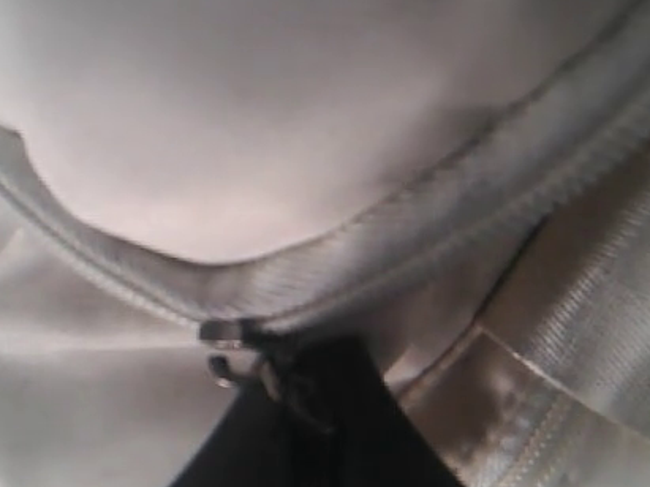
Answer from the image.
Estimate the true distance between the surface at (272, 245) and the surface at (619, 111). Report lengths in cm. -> 4.6
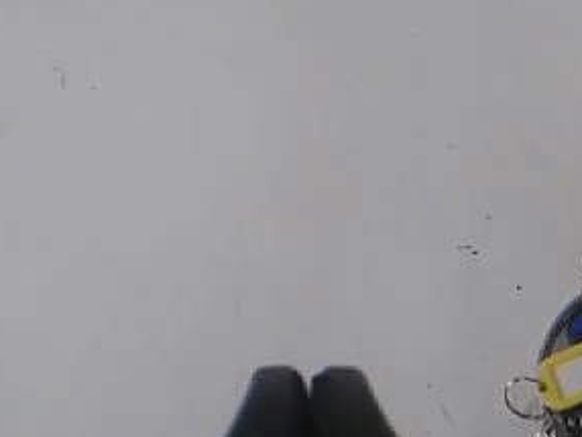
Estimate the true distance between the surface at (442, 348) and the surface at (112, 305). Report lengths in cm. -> 15.7
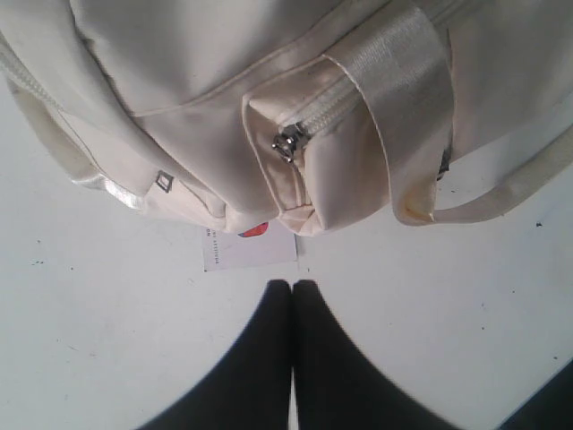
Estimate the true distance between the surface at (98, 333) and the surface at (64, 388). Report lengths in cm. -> 4.5
